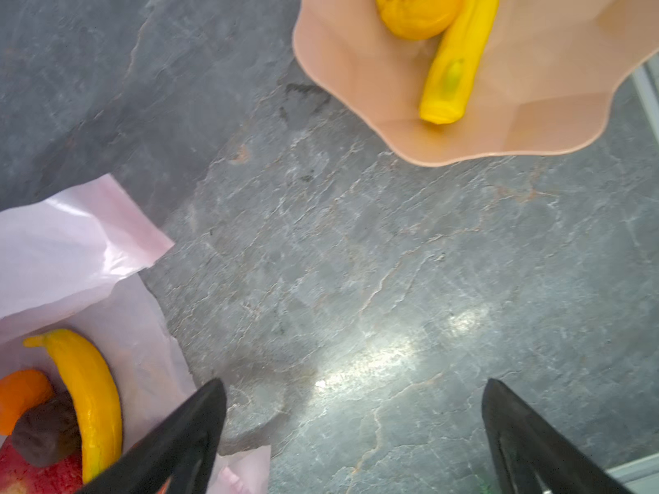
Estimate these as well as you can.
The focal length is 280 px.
(1) Between pixel x=354, y=423 and pixel x=320, y=36, which is further from where the shot was taken?
Solution: pixel x=354, y=423
(2) How far from the camera would you say pixel x=648, y=73 is?
Solution: 19.0 cm
(3) Where along the depth axis is pixel x=296, y=368, counting from the camera?
Solution: 28.9 cm
(4) Order pixel x=71, y=346 and pixel x=147, y=441 by distance to the camera: which is closest?
Solution: pixel x=147, y=441
(5) Work out how far pixel x=137, y=126 is from the camera's viewpoint.
Solution: 28.4 cm
(6) Pixel x=648, y=73 and pixel x=354, y=423: distance?
Solution: 38.0 cm
(7) Please give distance of pixel x=71, y=346 from pixel x=137, y=126.
Solution: 22.7 cm
